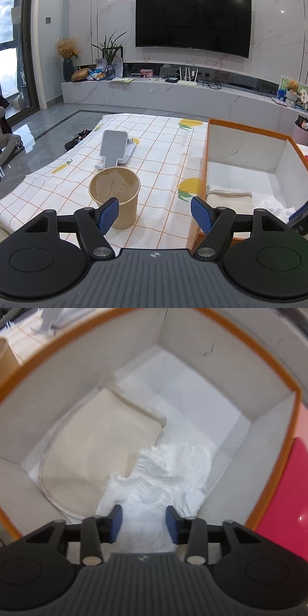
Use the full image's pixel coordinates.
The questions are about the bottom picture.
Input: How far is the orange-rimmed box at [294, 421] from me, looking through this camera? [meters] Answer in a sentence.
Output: The distance from the camera to the orange-rimmed box at [294, 421] is 0.142 meters.
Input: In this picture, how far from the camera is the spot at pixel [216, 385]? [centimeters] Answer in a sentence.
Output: Seen from the camera, the spot at pixel [216, 385] lies at a depth of 24.9 centimeters.
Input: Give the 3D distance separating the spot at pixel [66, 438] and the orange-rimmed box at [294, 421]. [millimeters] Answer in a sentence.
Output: The direct distance between the spot at pixel [66, 438] and the orange-rimmed box at [294, 421] works out to 265 millimeters.
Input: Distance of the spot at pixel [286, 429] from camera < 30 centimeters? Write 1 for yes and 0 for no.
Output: 1
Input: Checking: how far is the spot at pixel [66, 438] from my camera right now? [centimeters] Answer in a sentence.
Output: The estimated depth of the spot at pixel [66, 438] from the camera is 20.2 centimeters.
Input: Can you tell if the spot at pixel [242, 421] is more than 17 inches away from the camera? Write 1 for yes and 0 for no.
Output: 0
